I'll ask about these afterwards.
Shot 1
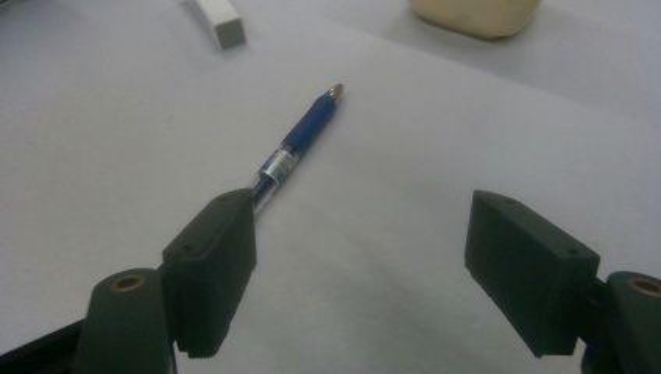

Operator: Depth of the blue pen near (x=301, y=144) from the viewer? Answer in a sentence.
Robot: The blue pen near (x=301, y=144) lies at roughly 16.6 cm from the camera.
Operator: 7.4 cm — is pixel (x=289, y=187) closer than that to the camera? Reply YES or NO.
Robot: NO
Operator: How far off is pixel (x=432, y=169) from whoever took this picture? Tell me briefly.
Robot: Judging by eye, pixel (x=432, y=169) is 16.5 cm from the camera.
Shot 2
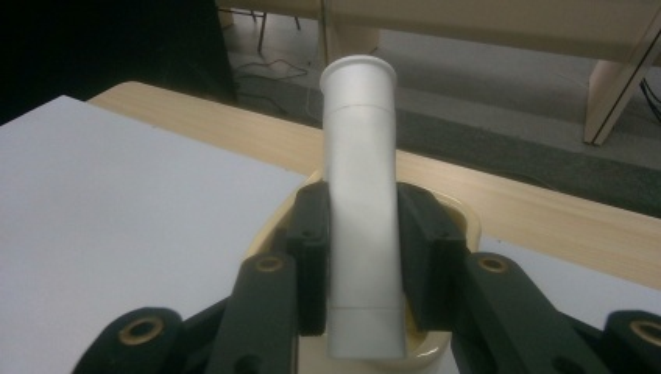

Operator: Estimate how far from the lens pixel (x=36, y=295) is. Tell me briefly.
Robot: Pixel (x=36, y=295) sits 26.1 cm from the camera.
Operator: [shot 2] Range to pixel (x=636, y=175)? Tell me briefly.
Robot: Measured from the camera, pixel (x=636, y=175) is 128.8 cm away.
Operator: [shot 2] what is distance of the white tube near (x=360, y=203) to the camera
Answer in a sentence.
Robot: In camera coordinates, the white tube near (x=360, y=203) has a depth of 9.5 cm.
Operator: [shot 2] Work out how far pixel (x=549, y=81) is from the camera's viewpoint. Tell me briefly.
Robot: In camera coordinates, pixel (x=549, y=81) has a depth of 181.0 cm.
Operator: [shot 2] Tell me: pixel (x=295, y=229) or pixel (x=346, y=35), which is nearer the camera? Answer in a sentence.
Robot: Between pixel (x=346, y=35) and pixel (x=295, y=229), the nearer to the camera turns out to be pixel (x=295, y=229).
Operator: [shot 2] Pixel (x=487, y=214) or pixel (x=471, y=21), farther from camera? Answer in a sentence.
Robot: Of pixel (x=487, y=214) and pixel (x=471, y=21), the more remote from the camera is pixel (x=471, y=21).
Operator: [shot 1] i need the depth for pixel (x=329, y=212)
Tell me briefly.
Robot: The range from the camera to pixel (x=329, y=212) is 15.3 cm.
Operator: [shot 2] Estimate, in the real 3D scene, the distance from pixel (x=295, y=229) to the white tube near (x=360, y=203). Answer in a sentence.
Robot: distance from pixel (x=295, y=229) to the white tube near (x=360, y=203) is roughly 2.4 cm
